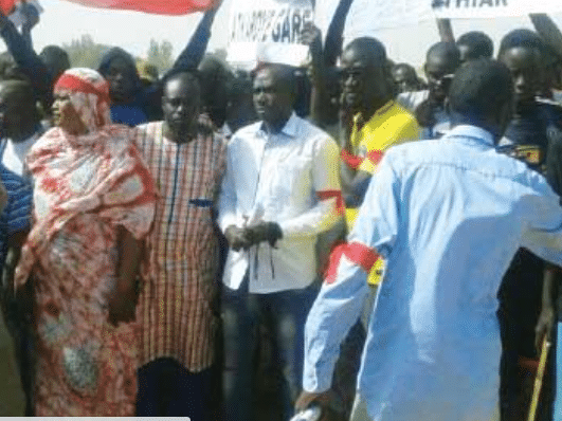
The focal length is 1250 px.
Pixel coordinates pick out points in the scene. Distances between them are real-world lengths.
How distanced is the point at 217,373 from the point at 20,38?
2.23 metres

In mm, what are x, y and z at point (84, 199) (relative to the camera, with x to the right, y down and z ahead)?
(-829, -47, 5248)

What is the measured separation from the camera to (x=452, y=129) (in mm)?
3884

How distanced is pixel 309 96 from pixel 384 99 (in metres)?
1.33

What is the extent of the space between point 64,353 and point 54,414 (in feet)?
0.85

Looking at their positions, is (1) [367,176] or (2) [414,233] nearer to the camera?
(2) [414,233]

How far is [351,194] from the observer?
5.52 m

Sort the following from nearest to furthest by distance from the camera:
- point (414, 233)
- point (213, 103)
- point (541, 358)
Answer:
point (414, 233)
point (541, 358)
point (213, 103)

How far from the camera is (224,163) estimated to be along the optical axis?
5.77m

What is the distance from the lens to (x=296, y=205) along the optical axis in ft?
18.1

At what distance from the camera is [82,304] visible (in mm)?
5306

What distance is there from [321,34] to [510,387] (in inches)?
81.0

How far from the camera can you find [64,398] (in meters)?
5.35

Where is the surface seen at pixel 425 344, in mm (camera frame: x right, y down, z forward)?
(434, 400, 3738)

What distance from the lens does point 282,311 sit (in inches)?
218

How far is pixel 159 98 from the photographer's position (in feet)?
21.3

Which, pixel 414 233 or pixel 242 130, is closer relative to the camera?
pixel 414 233

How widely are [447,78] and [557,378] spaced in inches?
69.2

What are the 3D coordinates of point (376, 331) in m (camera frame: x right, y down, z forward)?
(0.29, 0.37, 3.84)

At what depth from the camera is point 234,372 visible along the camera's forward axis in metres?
5.66

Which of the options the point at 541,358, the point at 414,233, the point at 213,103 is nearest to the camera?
the point at 414,233

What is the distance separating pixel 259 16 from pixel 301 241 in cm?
163

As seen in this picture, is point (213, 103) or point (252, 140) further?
point (213, 103)
